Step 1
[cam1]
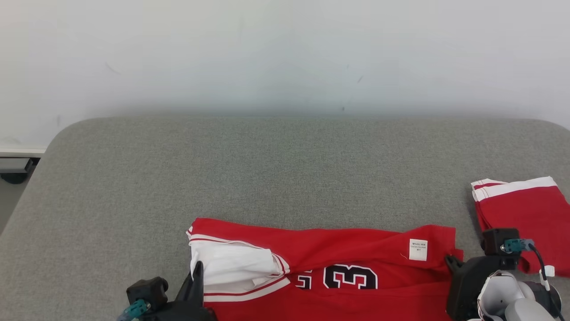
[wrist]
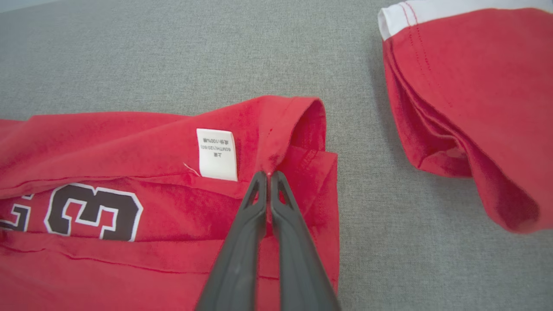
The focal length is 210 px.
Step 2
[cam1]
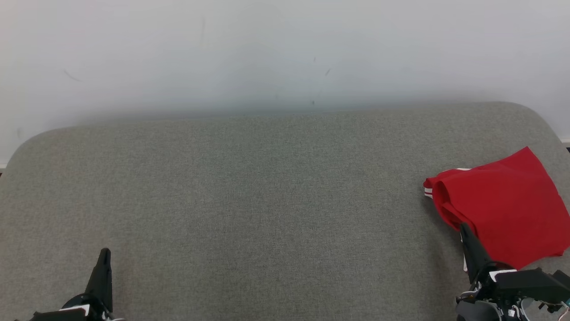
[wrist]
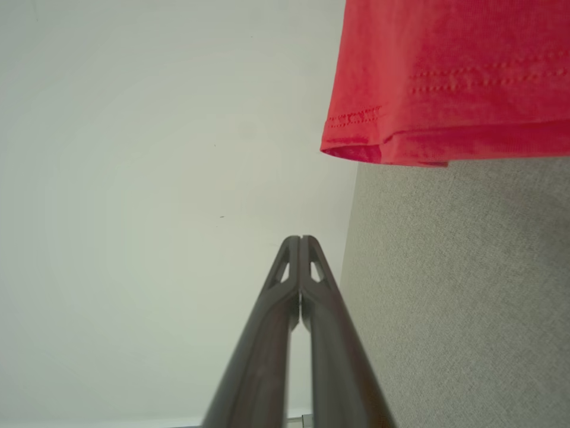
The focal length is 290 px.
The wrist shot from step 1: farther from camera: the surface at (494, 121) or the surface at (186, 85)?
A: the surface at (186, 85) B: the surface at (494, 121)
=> A: the surface at (186, 85)
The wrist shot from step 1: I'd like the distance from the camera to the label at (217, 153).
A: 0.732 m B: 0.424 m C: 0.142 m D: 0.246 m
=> C: 0.142 m
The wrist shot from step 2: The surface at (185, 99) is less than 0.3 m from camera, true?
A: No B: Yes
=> A: No
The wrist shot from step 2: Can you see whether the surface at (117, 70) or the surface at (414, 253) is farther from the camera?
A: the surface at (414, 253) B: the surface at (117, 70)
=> B: the surface at (117, 70)
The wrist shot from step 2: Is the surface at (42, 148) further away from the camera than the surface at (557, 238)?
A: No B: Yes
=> B: Yes
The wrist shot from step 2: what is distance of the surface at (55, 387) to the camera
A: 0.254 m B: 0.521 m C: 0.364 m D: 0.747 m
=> D: 0.747 m
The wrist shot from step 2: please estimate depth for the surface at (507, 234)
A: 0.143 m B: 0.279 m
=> A: 0.143 m
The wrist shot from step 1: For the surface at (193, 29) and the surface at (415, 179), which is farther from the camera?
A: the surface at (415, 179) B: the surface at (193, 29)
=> B: the surface at (193, 29)
